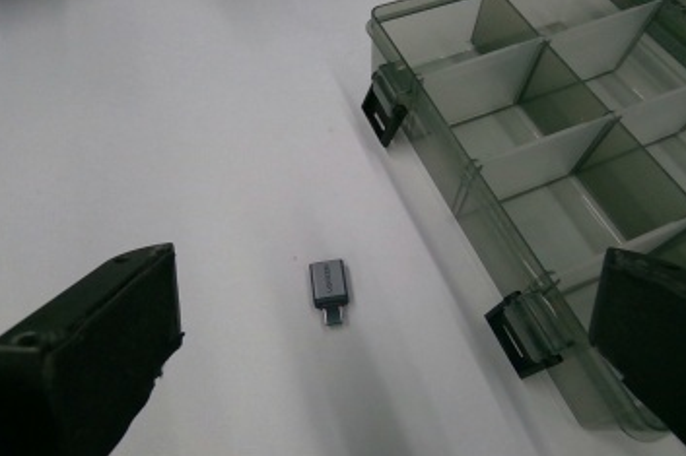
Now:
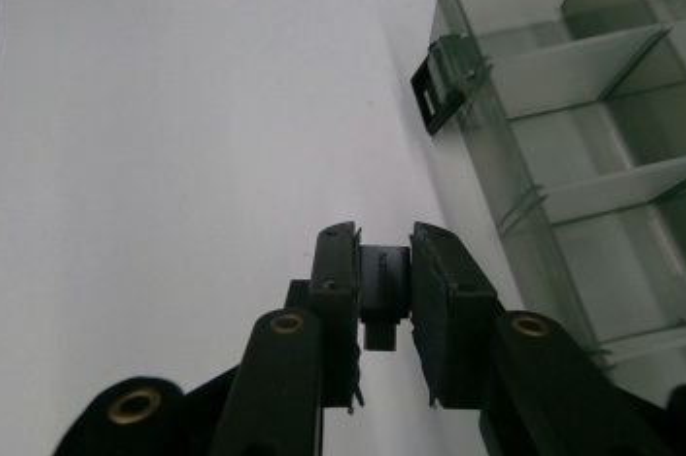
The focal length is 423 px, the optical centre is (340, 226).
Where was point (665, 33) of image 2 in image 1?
[547, 43]
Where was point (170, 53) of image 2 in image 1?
[152, 112]
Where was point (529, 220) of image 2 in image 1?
[475, 190]
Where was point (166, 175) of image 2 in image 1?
[160, 211]
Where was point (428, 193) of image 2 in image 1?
[391, 193]
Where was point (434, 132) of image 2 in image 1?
[387, 144]
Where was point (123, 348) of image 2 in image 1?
hidden
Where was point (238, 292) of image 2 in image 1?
[238, 299]
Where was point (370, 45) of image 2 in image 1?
[323, 86]
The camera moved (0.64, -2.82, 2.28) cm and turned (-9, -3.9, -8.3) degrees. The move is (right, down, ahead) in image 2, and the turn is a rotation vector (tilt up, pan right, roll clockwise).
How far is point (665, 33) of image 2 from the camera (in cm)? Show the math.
In image 1: (547, 43)
Lens distortion: small
Without the rotation = (547, 43) rotated by (9, 3.9, 8.3) degrees = (636, -12)
Parallax in y = -12 - 33 = -45 px
Pixels from centre = -12 - 226 = -238 px
Depth = (focal length × move down - pixels from centre × move ahead) / parallax = (423 × (-2.82) - (-238) × 2.28) / (-45) = (-1192.86 - (-542.64)) / (-45) = -650.22 / (-45) = 14.4 cm
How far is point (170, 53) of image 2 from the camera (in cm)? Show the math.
In image 1: (152, 112)
Lens distortion: small
Without the rotation = (152, 112) rotated by (9, 3.9, 8.3) degrees = (199, 16)
Parallax in y = 16 - 53 = -37 px
Pixels from centre = 16 - 226 = -210 px
Depth = (focal length × move down - pixels from centre × move ahead) / parallax = (423 × (-2.82) - (-210) × 2.28) / (-37) = (-1192.86 - (-478.8)) / (-37) = -714.06 / (-37) = 19.3 cm
